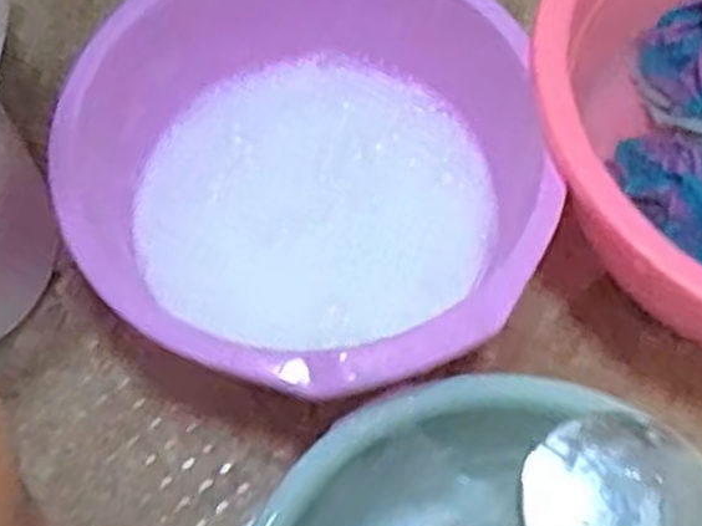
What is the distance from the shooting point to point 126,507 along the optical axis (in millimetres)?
787

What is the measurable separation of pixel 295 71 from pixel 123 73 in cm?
16.9

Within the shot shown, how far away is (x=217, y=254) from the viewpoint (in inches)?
32.25

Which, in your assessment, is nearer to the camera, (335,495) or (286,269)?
(335,495)

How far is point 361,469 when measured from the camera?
694 mm

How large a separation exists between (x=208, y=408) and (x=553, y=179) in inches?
13.55

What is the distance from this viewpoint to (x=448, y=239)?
0.830 m

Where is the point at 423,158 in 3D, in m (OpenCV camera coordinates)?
(0.065, -0.093, 0.854)

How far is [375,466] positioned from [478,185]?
27.4 centimetres

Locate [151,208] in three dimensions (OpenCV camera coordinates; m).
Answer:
(-0.172, -0.048, 0.826)

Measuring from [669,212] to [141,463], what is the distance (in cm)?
49.4

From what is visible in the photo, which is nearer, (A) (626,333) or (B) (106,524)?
(B) (106,524)

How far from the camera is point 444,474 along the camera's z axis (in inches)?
29.09

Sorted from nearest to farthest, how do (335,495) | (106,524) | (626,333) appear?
1. (335,495)
2. (106,524)
3. (626,333)

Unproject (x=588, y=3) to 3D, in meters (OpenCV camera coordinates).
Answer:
(0.200, -0.220, 0.808)

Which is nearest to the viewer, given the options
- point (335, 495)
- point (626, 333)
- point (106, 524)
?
point (335, 495)

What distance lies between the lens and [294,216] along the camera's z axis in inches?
33.10

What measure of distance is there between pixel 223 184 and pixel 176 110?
0.078 m

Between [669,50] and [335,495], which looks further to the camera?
[669,50]

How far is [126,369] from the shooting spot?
0.830 metres

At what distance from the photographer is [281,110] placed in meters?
0.867

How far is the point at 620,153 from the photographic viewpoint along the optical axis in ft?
2.797

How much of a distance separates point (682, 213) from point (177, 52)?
0.453 metres
